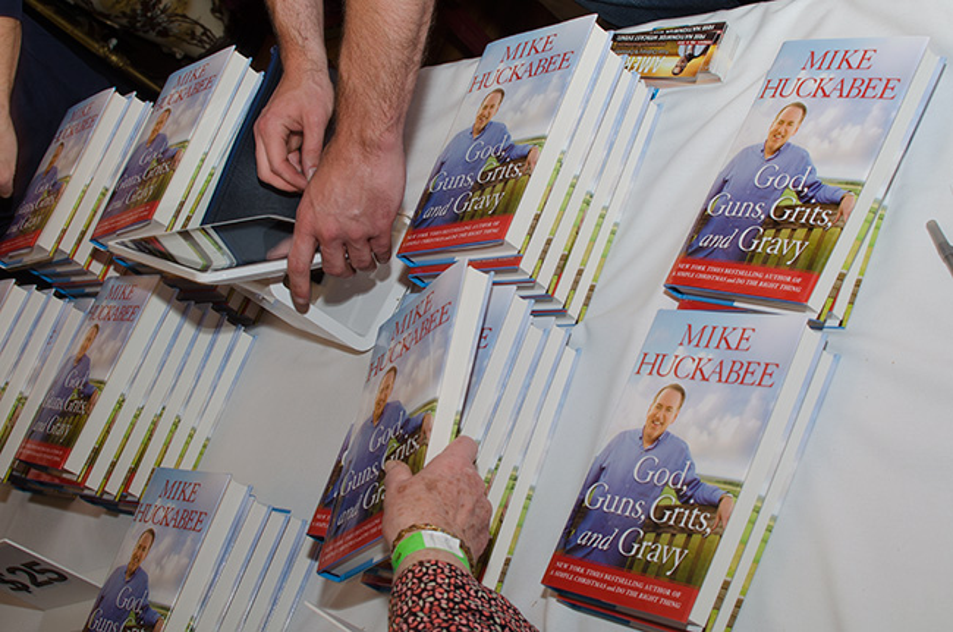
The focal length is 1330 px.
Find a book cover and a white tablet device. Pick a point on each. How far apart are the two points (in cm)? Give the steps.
Book cover: pixel (403, 409), depth ≈ 105.5 cm
White tablet device: pixel (216, 250), depth ≈ 121.4 cm
Gap across the image ≈ 22.6 cm
Depth gap = 121.4 − 105.5 = 15.9 cm
Total distance = √(gap across the image² + depth gap²) = √(22.6² + 15.9²) = 27.6 cm
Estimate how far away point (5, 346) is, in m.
1.653
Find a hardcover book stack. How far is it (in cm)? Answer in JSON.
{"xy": [535, 166], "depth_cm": 108.5}
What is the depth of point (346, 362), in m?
1.367
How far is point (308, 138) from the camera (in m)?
1.360
